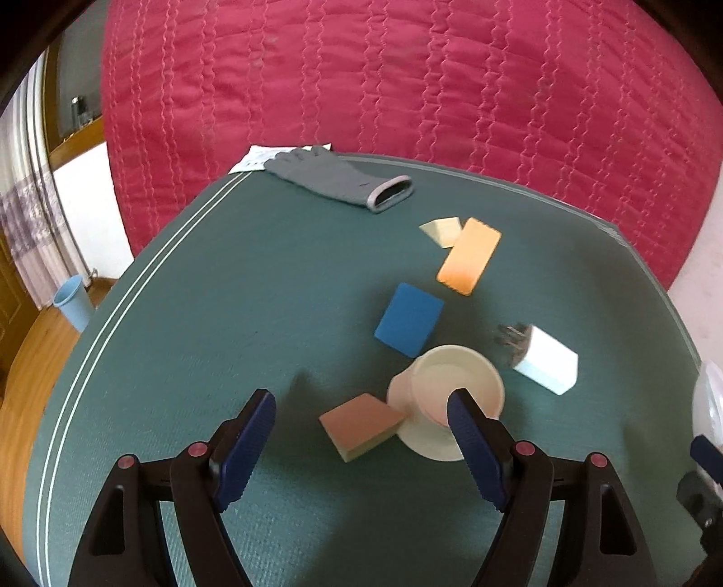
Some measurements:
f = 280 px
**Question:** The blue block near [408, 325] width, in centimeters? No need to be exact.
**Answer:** 3 cm

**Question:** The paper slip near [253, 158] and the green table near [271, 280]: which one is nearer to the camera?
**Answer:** The green table

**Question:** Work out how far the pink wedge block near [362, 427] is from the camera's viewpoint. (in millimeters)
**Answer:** 124 mm

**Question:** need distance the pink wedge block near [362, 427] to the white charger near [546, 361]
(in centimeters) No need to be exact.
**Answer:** 12 cm

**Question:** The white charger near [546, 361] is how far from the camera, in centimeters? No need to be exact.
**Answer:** 14 cm

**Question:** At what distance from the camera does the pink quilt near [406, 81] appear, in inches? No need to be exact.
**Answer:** 13 in

